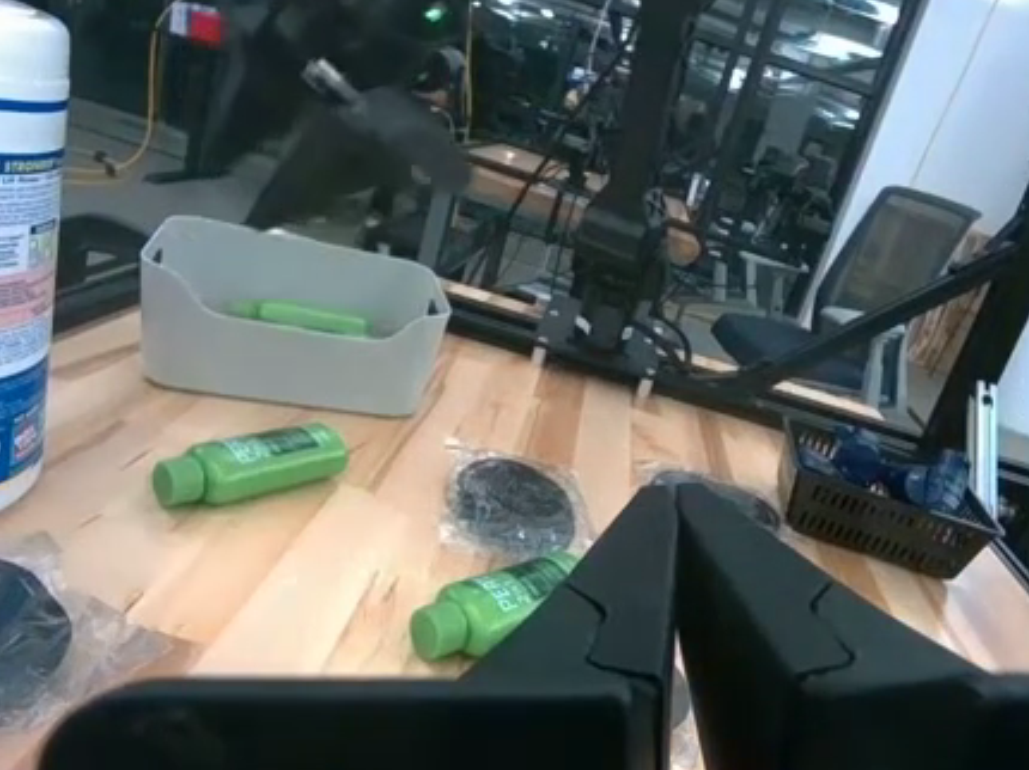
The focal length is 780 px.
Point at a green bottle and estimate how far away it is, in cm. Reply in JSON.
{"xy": [238, 469], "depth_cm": 39.6}
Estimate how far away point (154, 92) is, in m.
3.855
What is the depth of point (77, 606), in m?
0.309
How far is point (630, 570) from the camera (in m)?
0.077
